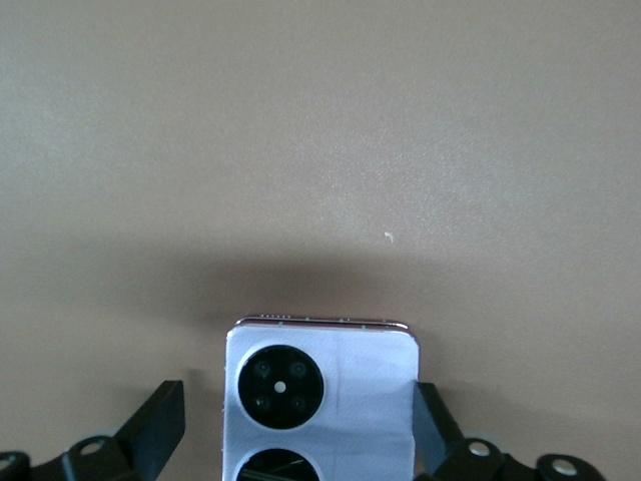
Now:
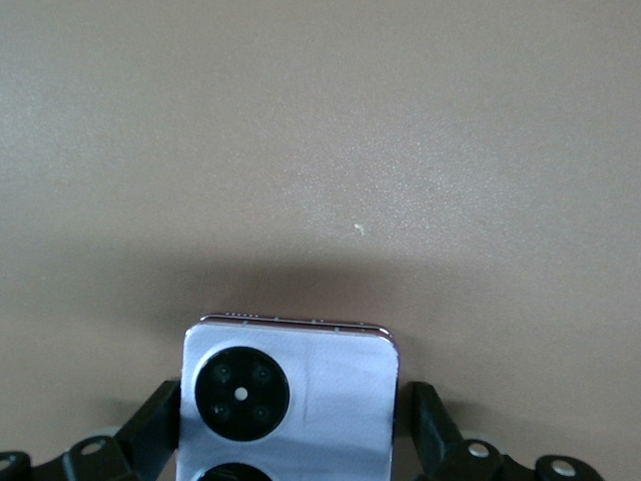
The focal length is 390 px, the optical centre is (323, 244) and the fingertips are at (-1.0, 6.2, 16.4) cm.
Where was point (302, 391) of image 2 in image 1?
[334, 383]
